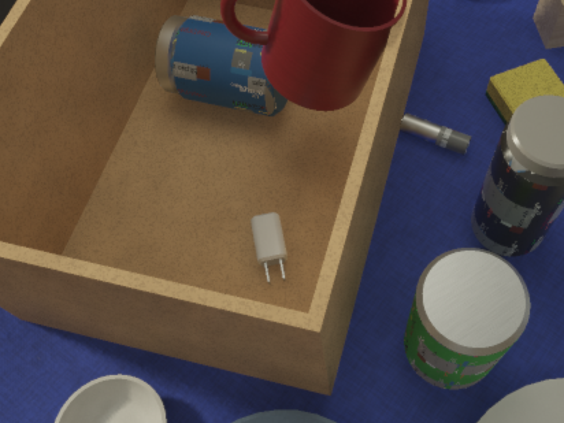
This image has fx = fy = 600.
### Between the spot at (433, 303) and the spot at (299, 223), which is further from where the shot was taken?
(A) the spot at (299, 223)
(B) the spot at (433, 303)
(A) the spot at (299, 223)

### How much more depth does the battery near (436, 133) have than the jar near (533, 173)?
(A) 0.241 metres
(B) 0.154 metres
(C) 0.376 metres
(B) 0.154 metres

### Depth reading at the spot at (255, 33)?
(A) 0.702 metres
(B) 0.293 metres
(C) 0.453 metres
(C) 0.453 metres

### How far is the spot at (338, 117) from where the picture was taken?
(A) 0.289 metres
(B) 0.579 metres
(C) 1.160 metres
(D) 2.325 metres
(B) 0.579 metres

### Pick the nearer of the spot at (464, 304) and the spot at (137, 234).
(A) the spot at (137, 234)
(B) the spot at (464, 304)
(B) the spot at (464, 304)

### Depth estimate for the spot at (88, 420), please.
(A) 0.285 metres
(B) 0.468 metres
(B) 0.468 metres

